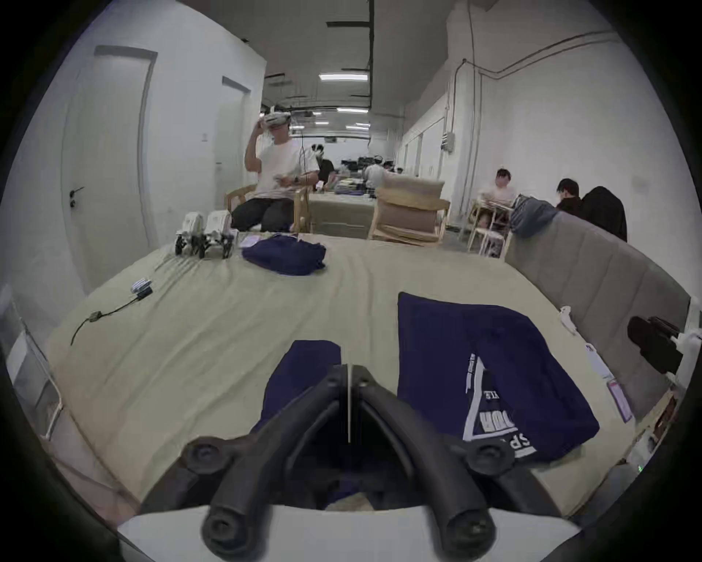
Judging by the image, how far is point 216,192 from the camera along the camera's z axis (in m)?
2.231

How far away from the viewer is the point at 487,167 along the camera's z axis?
274.3 cm

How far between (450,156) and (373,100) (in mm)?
4821

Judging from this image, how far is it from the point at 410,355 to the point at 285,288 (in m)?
0.379

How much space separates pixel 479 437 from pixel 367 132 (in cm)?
799.5

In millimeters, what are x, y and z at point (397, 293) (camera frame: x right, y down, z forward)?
(134, 34, 593)

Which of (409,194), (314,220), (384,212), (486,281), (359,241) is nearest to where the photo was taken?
(486,281)

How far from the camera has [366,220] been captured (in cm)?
199.3

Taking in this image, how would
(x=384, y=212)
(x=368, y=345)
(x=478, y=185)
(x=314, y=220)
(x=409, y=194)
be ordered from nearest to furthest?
(x=368, y=345), (x=409, y=194), (x=384, y=212), (x=314, y=220), (x=478, y=185)

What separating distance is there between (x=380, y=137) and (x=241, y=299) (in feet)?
25.460

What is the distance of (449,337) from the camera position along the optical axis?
43.9 cm

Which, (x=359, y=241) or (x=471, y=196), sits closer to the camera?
(x=359, y=241)

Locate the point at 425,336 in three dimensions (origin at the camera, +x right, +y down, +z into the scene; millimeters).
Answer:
(166, 123, 437)

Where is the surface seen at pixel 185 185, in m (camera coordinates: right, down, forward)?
(-1.813, -1.054, 1.642)

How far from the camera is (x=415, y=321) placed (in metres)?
0.485

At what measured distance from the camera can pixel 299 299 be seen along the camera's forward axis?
0.533 meters

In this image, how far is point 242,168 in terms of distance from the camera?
2.730 m

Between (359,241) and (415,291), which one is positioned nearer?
(415,291)

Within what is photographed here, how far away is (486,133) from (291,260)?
3942 millimetres

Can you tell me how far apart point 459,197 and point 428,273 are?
127.11 inches

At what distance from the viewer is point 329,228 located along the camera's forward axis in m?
2.066

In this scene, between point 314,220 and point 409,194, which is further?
point 314,220

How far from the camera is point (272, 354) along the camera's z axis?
0.365 metres
